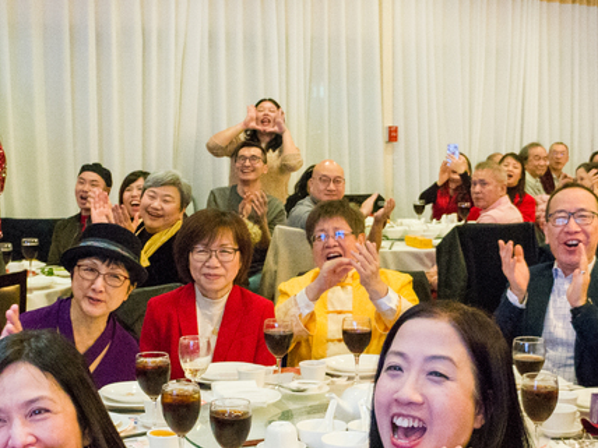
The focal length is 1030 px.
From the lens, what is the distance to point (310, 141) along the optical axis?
8101 mm

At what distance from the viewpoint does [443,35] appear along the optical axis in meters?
8.81

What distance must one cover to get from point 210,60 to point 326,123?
1.12 m

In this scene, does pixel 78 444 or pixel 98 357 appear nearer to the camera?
pixel 78 444

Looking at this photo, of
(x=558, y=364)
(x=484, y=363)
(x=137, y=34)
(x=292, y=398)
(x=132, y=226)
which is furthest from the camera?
(x=137, y=34)

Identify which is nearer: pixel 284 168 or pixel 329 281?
pixel 329 281

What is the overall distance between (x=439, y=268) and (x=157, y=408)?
289 centimetres

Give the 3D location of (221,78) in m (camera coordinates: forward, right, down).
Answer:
(7.55, -0.55, -1.05)

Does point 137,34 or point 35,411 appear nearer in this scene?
point 35,411

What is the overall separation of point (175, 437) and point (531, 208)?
5.47 meters

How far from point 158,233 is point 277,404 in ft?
8.63

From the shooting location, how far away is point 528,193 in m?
8.06

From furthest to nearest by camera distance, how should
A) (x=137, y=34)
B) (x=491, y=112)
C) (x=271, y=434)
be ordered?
(x=491, y=112), (x=137, y=34), (x=271, y=434)

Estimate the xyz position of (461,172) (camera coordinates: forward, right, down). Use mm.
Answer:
(7304, 1163, -368)

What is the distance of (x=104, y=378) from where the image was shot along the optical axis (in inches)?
120

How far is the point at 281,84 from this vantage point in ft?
25.7

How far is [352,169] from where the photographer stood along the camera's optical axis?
27.3ft

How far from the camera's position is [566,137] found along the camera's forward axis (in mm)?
9822

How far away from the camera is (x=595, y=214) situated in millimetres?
3403

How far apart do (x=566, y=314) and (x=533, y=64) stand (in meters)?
6.57

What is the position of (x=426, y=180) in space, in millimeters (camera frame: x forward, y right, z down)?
(8681, 1084, -366)

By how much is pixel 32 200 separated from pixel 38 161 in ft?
0.86

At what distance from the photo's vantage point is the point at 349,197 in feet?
25.4
